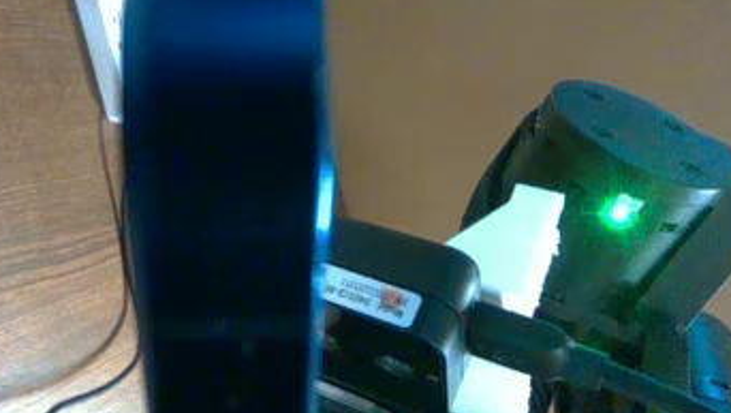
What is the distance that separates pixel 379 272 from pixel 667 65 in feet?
2.52

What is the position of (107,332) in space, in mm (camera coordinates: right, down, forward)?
(-193, 95, 500)

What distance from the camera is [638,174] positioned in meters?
0.21

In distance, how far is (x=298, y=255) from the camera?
0.05m

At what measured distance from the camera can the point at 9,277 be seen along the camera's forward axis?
0.42 meters

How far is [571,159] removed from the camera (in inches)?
8.41

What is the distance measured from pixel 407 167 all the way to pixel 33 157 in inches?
21.63

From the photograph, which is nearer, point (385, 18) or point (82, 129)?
point (82, 129)

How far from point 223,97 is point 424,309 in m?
0.10

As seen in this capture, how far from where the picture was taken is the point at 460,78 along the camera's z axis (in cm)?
89.5

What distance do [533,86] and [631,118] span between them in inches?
25.85

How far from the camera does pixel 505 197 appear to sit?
227mm

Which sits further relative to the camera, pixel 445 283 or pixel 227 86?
pixel 445 283

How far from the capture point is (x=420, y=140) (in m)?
0.92

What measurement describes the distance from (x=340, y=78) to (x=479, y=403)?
79.3 centimetres

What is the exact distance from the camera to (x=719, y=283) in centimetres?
23.3

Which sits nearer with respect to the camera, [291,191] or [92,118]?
[291,191]

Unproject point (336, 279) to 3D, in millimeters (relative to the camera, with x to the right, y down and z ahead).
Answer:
(-7, 15, 150)

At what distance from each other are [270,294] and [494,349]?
0.11 metres

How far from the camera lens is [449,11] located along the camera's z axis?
0.89 metres

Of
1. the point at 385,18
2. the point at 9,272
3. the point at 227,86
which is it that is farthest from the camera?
the point at 385,18

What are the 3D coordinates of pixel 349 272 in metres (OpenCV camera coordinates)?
(-0.004, 0.014, 0.151)

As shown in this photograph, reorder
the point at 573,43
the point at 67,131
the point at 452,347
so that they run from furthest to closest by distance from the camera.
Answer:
the point at 573,43 → the point at 67,131 → the point at 452,347
